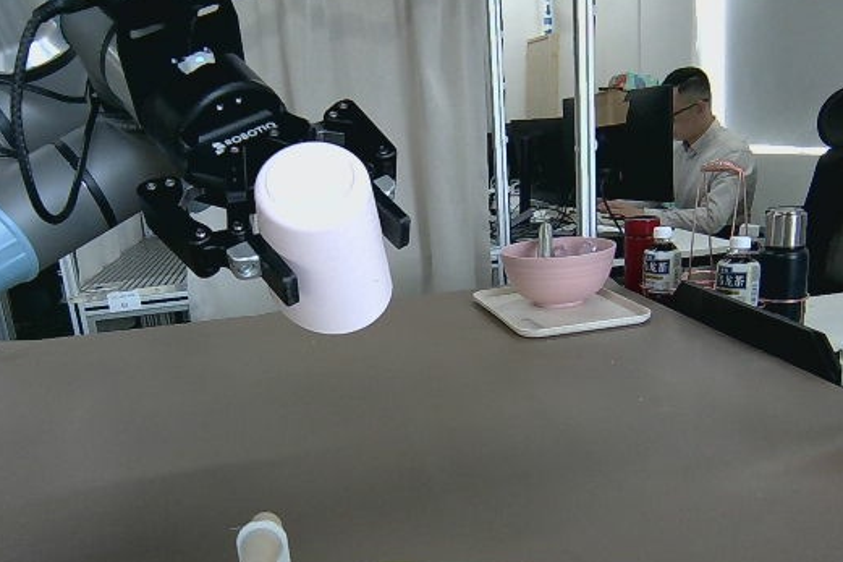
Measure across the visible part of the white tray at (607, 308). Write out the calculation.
Actual size ≈ 25.6 cm
Edge pixels: (489, 311), (649, 314)
Size in pixels = √((649 - 489)² + (314 - 311)²) = 160 px
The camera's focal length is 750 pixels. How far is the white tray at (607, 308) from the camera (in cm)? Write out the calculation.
Depth = focal length · actual size / size in pixels = 750 · 25.6 / 160 = 120.0 cm
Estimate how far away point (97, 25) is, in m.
0.44
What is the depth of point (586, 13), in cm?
133.7
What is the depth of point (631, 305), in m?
1.21
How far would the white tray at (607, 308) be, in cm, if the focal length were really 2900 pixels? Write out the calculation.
Depth = focal length · actual size / size in pixels = 2900 · 25.6 / 160 = 464.0 cm
